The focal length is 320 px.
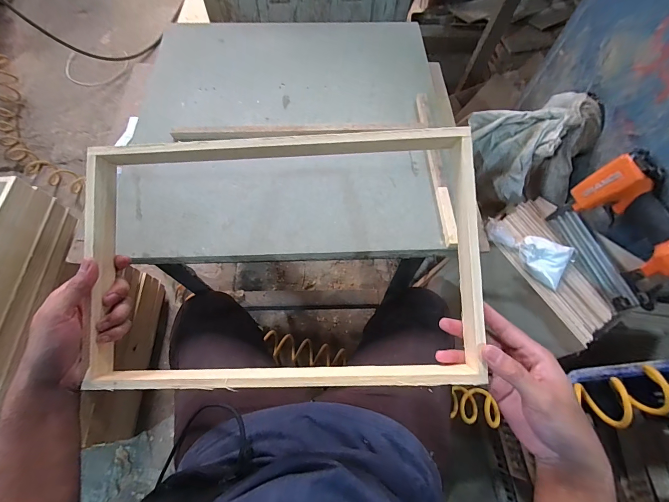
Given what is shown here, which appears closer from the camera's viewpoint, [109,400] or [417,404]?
[417,404]

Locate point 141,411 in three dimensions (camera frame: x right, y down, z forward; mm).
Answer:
(-486, 404, 797)

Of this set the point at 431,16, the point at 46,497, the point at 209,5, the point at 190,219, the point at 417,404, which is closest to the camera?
the point at 46,497

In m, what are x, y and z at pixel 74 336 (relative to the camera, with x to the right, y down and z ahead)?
(-0.247, 0.081, 0.300)

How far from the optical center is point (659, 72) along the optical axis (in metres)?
0.499

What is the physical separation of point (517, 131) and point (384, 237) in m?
0.402

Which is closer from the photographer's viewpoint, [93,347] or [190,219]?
[93,347]

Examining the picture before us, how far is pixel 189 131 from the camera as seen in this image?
58.0 cm

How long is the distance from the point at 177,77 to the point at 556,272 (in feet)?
2.764

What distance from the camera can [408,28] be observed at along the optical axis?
73.1cm

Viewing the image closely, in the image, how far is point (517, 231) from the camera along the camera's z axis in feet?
2.070

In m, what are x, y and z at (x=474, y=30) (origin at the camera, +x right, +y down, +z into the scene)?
(0.531, -0.834, 1.192)

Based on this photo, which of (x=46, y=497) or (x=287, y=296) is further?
(x=287, y=296)

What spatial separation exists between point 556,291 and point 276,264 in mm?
731

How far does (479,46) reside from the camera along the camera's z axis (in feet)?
3.592

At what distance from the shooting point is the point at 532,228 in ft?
2.075

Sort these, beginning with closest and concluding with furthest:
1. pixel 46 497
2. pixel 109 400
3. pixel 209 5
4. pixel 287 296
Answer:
pixel 46 497
pixel 109 400
pixel 287 296
pixel 209 5

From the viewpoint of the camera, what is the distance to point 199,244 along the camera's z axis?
51.1 centimetres

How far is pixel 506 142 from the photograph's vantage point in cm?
67.3

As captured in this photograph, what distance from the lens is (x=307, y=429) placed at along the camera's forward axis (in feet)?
1.351

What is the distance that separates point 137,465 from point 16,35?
5.800ft

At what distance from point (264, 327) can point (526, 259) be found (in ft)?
2.242

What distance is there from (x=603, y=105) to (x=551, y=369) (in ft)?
1.905
